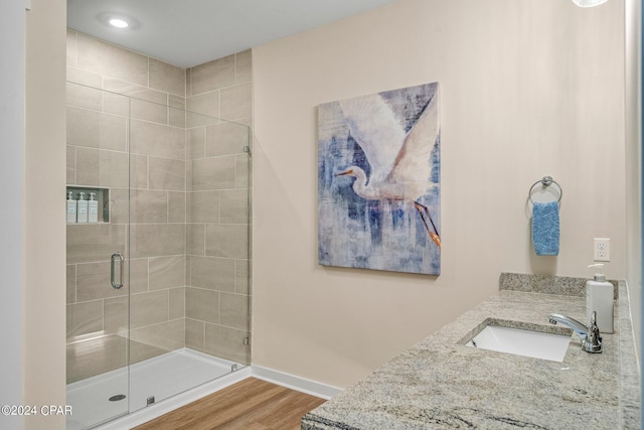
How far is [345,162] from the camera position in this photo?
2.83 meters

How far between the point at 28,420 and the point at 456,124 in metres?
2.52

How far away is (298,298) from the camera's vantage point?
3107mm

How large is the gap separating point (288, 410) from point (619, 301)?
78.5 inches

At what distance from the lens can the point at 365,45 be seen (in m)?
2.77

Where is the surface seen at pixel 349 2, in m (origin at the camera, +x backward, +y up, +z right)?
(-2.64, 1.31, 0.17)

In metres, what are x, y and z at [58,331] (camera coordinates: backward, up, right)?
(-1.94, -0.53, -1.19)

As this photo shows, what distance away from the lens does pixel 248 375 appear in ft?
11.0

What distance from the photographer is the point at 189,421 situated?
2602mm

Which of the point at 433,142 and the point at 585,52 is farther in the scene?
the point at 433,142

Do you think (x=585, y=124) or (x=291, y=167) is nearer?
(x=585, y=124)

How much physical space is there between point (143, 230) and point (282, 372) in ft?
4.72

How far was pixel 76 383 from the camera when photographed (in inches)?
94.7

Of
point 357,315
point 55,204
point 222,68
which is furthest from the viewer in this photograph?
point 222,68

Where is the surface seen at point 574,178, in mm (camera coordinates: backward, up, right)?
(-2096, 177, 1233)

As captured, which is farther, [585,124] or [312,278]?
[312,278]

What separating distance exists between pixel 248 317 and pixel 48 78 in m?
2.16

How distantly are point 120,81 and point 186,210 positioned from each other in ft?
3.87

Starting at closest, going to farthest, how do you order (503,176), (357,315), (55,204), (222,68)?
(55,204), (503,176), (357,315), (222,68)

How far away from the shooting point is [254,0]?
264cm

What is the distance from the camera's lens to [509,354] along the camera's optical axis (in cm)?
123

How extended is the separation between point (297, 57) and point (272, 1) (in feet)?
1.68

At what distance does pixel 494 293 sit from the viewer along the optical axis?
7.50ft
